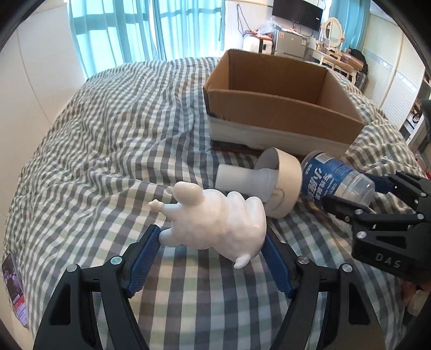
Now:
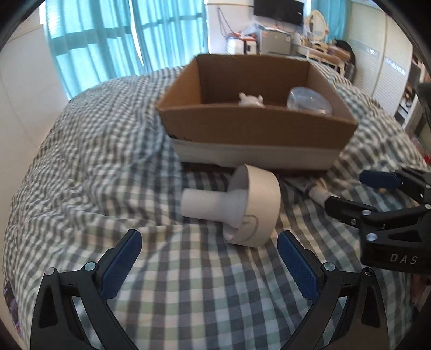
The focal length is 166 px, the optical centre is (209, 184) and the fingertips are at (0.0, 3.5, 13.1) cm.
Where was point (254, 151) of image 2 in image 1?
[279, 136]
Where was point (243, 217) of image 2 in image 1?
[273, 190]
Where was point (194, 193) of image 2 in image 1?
[228, 168]
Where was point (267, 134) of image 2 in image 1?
[293, 123]
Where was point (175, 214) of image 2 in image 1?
[208, 186]
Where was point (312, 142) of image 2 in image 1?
[327, 134]
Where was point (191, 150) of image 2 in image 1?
[227, 130]
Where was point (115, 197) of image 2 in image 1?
[151, 167]
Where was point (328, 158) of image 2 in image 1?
[338, 150]
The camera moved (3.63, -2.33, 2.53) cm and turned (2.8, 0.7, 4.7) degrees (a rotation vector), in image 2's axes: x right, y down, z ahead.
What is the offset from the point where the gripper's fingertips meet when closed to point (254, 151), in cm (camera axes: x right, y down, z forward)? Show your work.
Match in image 1: (279, 136)
Lens distortion: too large to triangulate
Depth ≈ 17.5 cm
Right of the camera ≈ 4.9 cm
Down from the camera ≈ -3.6 cm
From the fingertips = (right, down, depth) − fingertips = (4.9, -3.6, 17.5) − (0.0, 3.5, 13.1) = (4.9, -7.1, 4.4) cm
If I closed now, would that point be between the fingertips? no
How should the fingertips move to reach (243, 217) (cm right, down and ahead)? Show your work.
Match in image 1: (273, 190)
Lens distortion: too large to triangulate
Depth ≈ 12.9 cm
Right of the camera = (x − centre x) × depth ÷ focal length = (243 − 209) × 12.9 ÷ 166 = 2.6 cm
Down from the camera = (y − centre y) × depth ÷ focal length = (217 − 184) × 12.9 ÷ 166 = 2.6 cm
From the fingertips = (right, down, depth) − fingertips = (2.6, 2.6, 12.9) − (0.0, 3.5, 13.1) = (2.6, -0.9, -0.2) cm
If I closed now, would that point be between the fingertips? maybe
